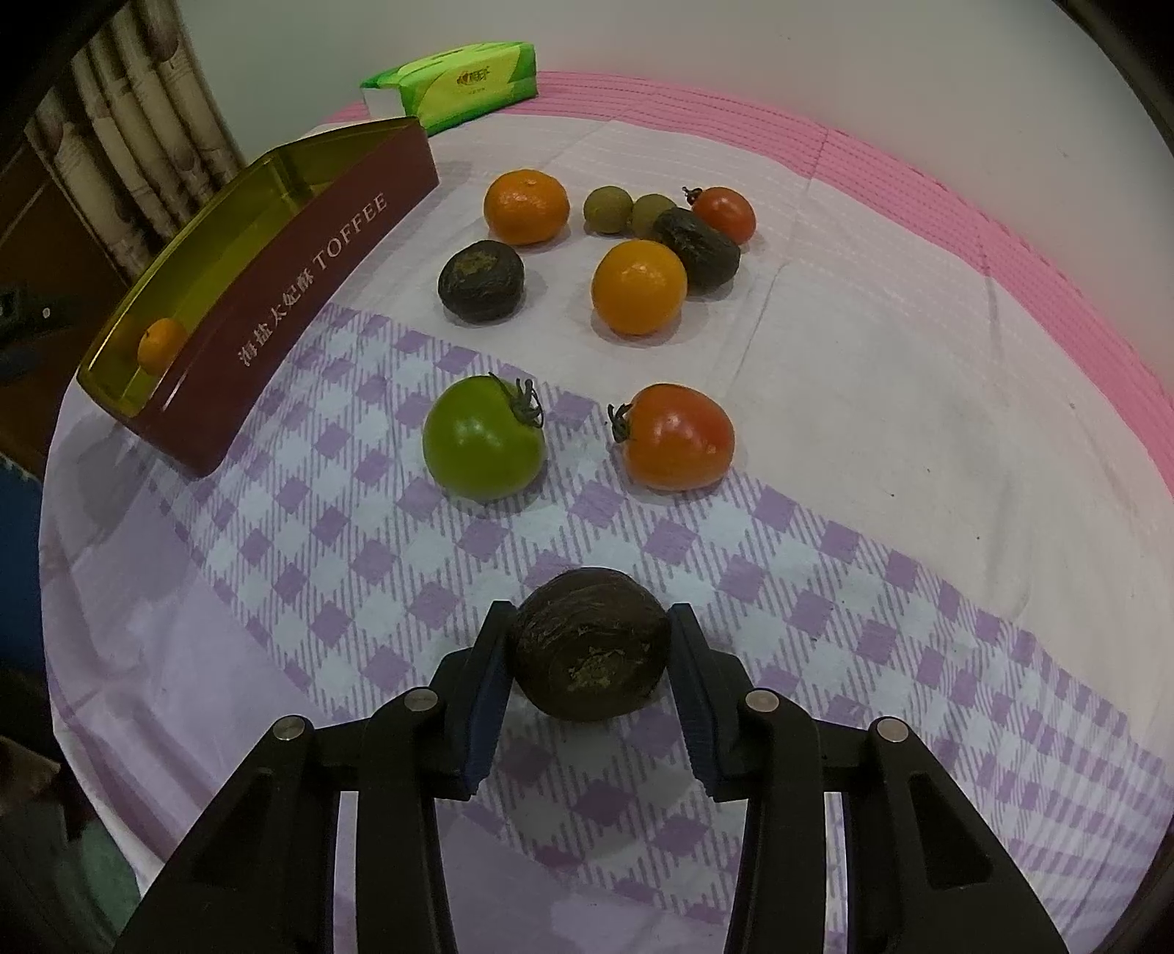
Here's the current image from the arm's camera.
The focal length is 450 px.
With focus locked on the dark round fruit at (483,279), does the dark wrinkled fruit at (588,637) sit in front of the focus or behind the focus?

in front of the focus

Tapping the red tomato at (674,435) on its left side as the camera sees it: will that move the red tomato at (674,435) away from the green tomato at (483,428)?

yes

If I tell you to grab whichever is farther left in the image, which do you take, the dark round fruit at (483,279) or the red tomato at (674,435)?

the dark round fruit

